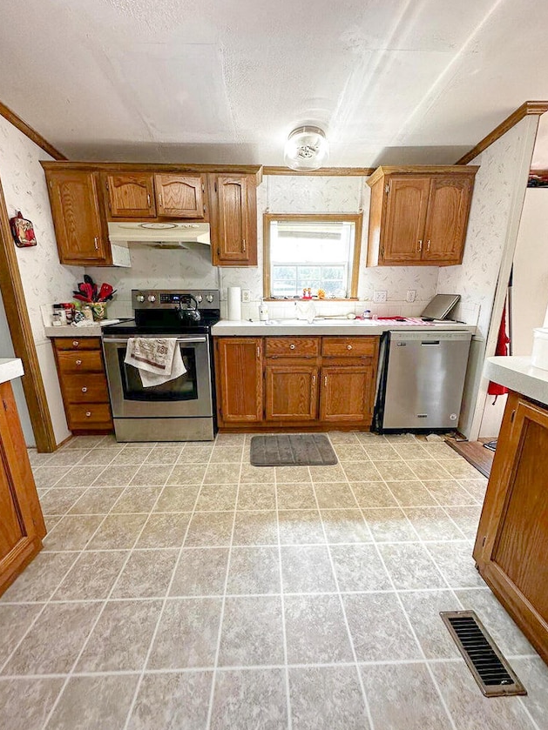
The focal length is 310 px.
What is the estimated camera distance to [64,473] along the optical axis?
7.17ft

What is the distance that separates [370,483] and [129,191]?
293 centimetres

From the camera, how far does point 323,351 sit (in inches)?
101

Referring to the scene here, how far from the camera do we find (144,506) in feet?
6.05

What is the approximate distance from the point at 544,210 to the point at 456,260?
0.62 m

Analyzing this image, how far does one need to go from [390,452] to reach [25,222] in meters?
3.23

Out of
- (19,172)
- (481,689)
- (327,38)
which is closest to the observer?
(481,689)

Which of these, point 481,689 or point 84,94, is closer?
point 481,689

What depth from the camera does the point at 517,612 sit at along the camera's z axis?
1.17m

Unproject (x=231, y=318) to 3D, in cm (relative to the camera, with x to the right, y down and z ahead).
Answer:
(-41, -44, 297)

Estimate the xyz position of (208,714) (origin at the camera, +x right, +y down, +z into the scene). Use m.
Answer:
(-0.20, 1.08, 0.93)

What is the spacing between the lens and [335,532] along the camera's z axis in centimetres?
164

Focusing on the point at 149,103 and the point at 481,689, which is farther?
the point at 149,103

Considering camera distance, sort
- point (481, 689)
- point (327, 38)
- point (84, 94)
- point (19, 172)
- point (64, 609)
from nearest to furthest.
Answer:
point (481, 689), point (64, 609), point (327, 38), point (84, 94), point (19, 172)

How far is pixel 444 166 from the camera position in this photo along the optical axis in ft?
8.32

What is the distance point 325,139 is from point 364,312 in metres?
1.50

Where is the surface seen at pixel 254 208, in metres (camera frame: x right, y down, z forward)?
(-0.16, -1.33, 2.62)

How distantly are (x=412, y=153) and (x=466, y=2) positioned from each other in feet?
4.71

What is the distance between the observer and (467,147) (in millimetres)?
2524

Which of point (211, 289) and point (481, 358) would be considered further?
point (211, 289)

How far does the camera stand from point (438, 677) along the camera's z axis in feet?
3.37

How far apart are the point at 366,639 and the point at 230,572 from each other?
615 millimetres

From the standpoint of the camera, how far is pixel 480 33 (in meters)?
1.45
